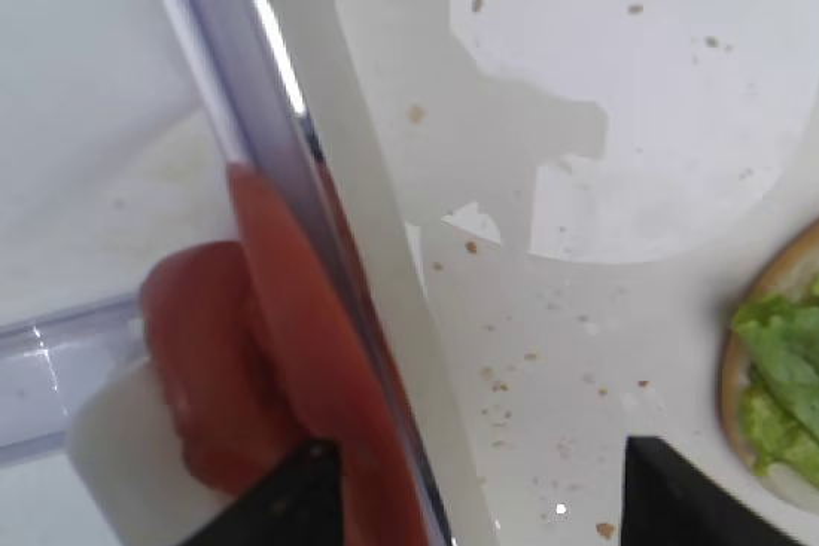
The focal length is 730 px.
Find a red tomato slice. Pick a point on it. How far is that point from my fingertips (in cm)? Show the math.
Where the fingertips would meet: at (484, 489), depth ≈ 12.1 cm
Red tomato slice: at (316, 348), depth ≈ 11.4 cm
Ahead = object depth − fingertip depth = 11.4 − 12.1 = -0.7 cm
Right of the fingertips ≈ -2.6 cm
Down from the fingertips ≈ -2.4 cm
Total distance = √(ahead² + right² + down²) = √((-0.7)² + (-2.6)² + (-2.4)²) = 3.6 cm
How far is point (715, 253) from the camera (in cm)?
17.8
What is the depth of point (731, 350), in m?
0.184
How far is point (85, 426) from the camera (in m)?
0.118
